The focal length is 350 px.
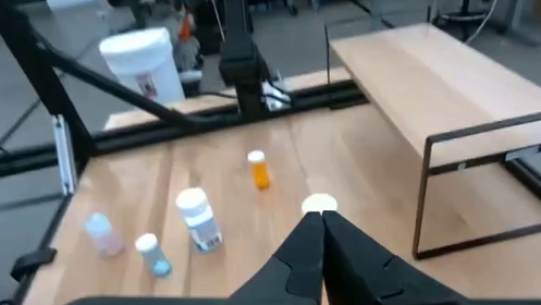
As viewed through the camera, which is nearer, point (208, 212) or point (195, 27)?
point (208, 212)

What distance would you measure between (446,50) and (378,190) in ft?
0.813

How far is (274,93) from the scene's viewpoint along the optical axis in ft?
2.536

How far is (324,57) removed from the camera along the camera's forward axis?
3.114m

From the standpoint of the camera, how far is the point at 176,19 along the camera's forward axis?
2836 mm

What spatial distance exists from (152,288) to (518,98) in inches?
20.38

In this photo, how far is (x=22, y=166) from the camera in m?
0.740

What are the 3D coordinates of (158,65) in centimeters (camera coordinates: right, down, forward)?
(-73.6, -56.8, 235.9)

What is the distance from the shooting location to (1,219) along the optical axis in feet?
6.736

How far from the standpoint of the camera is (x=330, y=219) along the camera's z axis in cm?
9.6

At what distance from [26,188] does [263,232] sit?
2347mm

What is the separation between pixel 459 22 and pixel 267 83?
9.523ft

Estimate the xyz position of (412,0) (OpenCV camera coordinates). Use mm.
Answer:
(1538, -1645, 3771)

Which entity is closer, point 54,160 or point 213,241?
point 213,241

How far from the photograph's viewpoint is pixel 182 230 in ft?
1.758

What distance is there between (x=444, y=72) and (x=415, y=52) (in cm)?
8.2

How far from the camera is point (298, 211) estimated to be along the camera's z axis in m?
0.526

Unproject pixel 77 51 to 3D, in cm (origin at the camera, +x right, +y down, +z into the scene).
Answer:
(-194.0, -101.3, 363.3)

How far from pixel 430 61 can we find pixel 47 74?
2.142 ft

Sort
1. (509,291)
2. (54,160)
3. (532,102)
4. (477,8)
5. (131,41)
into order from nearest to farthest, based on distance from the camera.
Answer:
(509,291) → (532,102) → (54,160) → (131,41) → (477,8)

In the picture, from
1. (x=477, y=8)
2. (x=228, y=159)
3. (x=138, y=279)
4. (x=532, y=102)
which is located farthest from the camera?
(x=477, y=8)

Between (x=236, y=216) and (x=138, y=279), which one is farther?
(x=236, y=216)

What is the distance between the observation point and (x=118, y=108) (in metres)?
2.757
